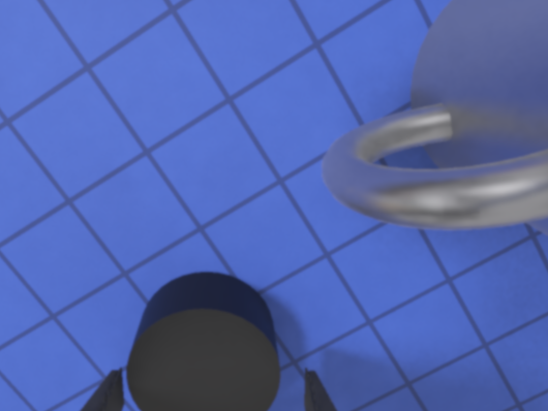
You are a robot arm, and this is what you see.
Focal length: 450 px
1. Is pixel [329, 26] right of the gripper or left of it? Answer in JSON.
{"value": "right"}
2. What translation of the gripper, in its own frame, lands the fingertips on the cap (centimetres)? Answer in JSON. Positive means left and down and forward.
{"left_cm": 0.2, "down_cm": -1.7, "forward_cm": -0.7}
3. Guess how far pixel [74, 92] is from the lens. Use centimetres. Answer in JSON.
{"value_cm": 13.6}
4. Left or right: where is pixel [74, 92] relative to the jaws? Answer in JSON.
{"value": "left"}
